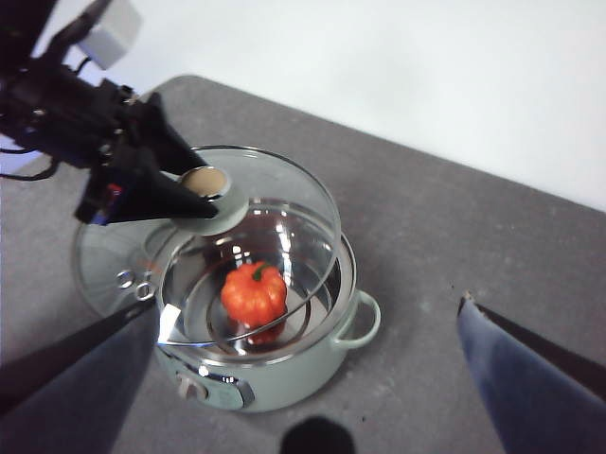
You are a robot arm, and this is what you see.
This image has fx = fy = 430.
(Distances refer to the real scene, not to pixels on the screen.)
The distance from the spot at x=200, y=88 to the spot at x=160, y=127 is 0.702 meters.
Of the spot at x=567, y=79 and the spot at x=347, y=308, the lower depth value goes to the spot at x=347, y=308.
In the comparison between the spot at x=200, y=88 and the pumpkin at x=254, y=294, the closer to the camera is the pumpkin at x=254, y=294.
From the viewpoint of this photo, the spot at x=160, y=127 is 0.384 meters away.
